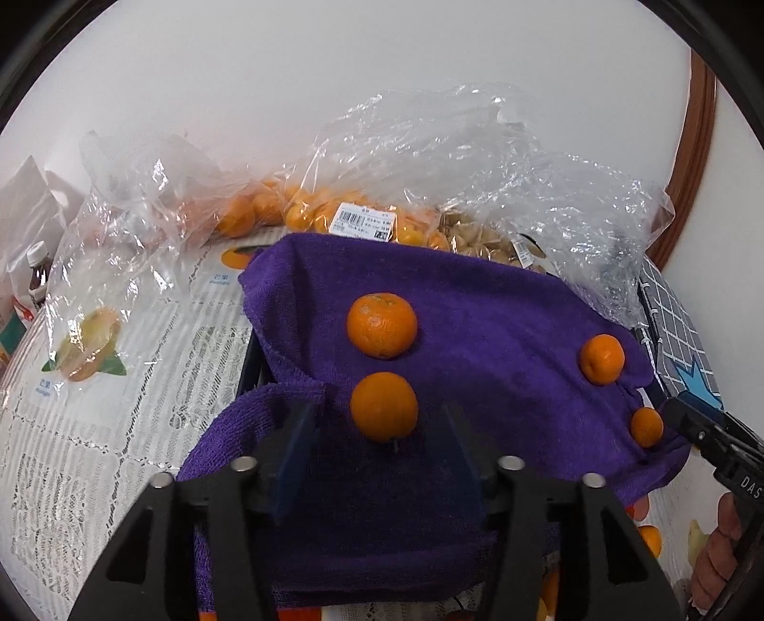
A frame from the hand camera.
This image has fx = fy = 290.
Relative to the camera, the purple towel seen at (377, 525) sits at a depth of 4 inches.
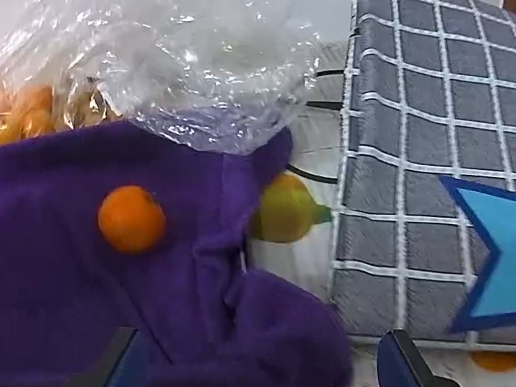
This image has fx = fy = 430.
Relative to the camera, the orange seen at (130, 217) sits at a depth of 10 inches.
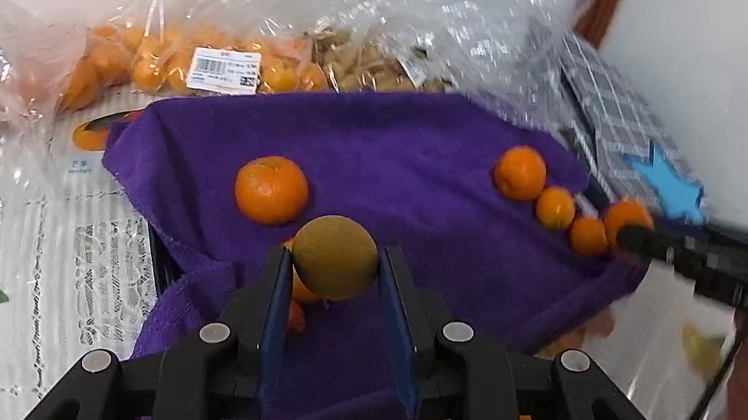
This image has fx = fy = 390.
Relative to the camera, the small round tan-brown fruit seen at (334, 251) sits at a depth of 4 inches.
